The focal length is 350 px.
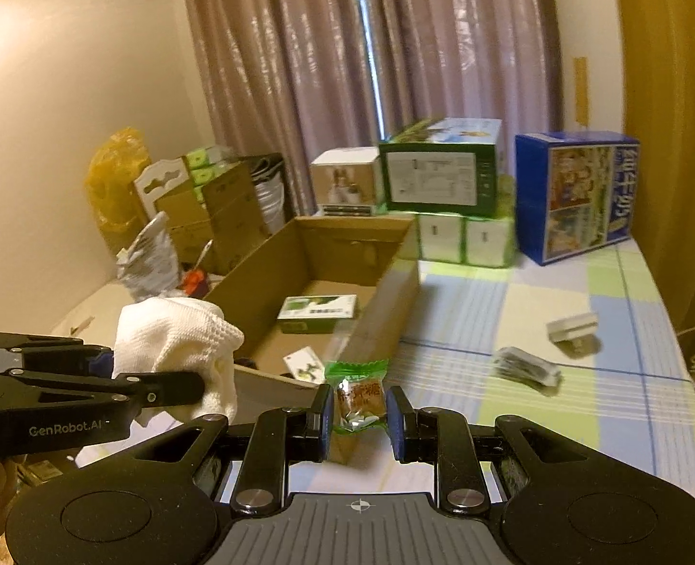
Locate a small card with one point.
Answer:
(305,362)

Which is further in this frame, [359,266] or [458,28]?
[458,28]

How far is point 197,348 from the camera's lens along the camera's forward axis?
18.8 cm

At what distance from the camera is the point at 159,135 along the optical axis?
5.599ft

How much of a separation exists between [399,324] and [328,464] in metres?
0.215

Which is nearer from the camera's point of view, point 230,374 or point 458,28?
point 230,374

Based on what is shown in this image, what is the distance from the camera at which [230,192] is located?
4.645ft

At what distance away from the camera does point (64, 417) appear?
3.92 inches

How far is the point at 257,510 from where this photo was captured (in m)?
0.052

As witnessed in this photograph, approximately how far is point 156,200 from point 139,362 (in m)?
1.356

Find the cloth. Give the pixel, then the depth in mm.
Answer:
[178,346], 182 mm

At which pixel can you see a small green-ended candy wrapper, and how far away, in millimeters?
(358, 399), 137 millimeters

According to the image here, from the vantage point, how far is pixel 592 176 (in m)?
0.522

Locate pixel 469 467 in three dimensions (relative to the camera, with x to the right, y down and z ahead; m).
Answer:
(0.025, 0.038, 0.064)

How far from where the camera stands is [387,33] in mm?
1297

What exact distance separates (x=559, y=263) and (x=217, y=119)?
6.419 ft

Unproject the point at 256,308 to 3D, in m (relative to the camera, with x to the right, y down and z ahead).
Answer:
(-0.137, 0.037, 0.534)

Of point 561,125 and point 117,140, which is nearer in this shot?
point 561,125

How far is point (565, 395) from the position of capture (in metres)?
0.366

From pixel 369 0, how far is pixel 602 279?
57.26 inches
